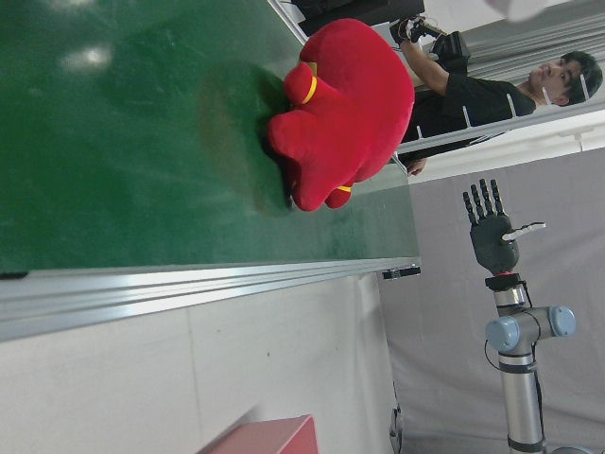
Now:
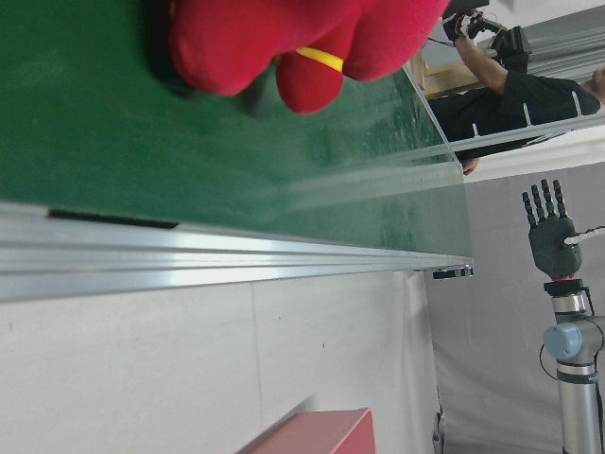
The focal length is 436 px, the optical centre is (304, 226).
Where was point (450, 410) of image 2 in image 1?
[406, 405]
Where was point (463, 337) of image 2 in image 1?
[416, 333]
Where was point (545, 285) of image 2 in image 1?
[487, 280]
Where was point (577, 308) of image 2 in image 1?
[516, 301]
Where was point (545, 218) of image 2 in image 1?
[485, 216]
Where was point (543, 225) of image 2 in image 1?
[482, 223]
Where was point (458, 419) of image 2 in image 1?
[414, 413]
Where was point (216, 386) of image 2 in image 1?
[148, 406]
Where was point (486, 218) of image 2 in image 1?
[432, 218]
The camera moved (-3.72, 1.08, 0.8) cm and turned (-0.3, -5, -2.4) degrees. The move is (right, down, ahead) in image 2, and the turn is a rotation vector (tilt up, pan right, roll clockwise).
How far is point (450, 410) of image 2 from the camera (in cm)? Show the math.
Match in image 1: (406, 405)
Lens distortion: small
With the camera's turn undone = (406, 405) rotated by (0.3, 5, 2.4) degrees = (439, 412)
Parallax in x = 439 - 450 = -11 px
Pixels from centre = 439 - 304 = 135 px
Depth = (focal length * move right - pixels from centre * move ahead) / parallax = (436 * (-3.72) - 135 * 0.8) / (-11) = (-1621.92 - 108) / (-11) = -1729.92 / (-11) = 157.3 cm
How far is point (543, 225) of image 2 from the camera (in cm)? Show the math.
Match in image 1: (482, 223)
Lens distortion: small
With the camera's turn undone = (482, 223) rotated by (0.3, 5, 2.4) degrees = (528, 229)
Parallax in x = 528 - 543 = -15 px
Pixels from centre = 528 - 304 = 224 px
Depth = (focal length * move right - pixels from centre * move ahead) / parallax = (436 * (-3.72) - 224 * 0.8) / (-15) = (-1621.92 - 179.2) / (-15) = -1801.12 / (-15) = 120.1 cm
